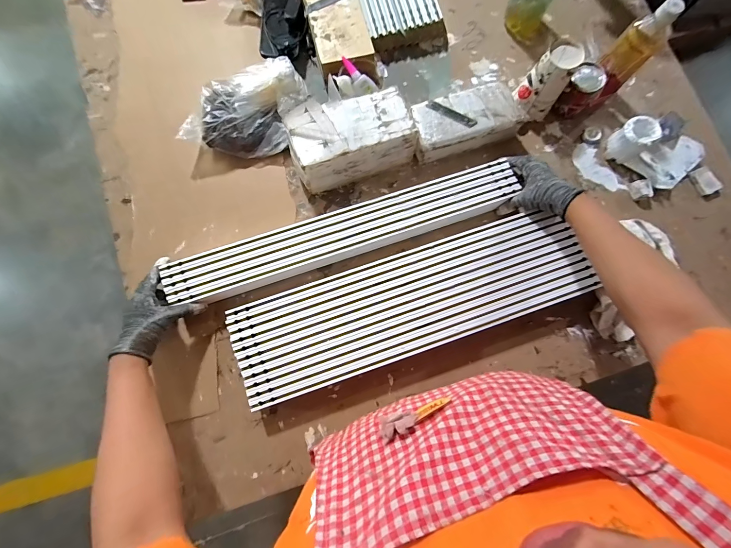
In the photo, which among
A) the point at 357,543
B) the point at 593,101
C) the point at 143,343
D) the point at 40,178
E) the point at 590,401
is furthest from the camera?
the point at 40,178

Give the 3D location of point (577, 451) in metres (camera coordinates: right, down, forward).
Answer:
(0.137, 0.115, 0.200)

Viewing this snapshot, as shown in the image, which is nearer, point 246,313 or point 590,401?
point 590,401

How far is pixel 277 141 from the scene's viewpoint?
61.7cm

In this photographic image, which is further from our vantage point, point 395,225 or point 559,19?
point 559,19

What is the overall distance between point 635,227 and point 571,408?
1.753 feet

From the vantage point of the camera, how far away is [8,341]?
1.336 metres

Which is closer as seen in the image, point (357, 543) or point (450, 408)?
point (357, 543)

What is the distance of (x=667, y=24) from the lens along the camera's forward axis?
501 mm

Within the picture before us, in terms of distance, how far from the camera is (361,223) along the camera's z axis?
0.628m

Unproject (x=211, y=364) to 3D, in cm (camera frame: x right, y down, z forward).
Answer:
(-27.6, 16.2, 55.4)

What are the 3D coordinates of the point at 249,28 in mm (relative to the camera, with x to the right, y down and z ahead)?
(-259, -546, 688)

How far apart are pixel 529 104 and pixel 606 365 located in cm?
52.8

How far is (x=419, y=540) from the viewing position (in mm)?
186

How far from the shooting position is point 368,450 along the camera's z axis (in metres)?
0.253

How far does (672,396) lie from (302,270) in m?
0.527

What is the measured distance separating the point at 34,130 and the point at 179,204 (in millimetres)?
1833

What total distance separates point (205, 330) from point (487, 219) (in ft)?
1.910

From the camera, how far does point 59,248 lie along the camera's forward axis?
4.618ft

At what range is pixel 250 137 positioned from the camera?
0.606 metres

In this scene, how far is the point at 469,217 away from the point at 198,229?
1.737 ft

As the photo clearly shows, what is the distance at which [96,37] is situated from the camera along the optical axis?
0.674 meters

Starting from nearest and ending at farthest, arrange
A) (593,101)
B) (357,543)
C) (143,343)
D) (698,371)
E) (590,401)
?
(357,543) → (590,401) → (698,371) → (143,343) → (593,101)
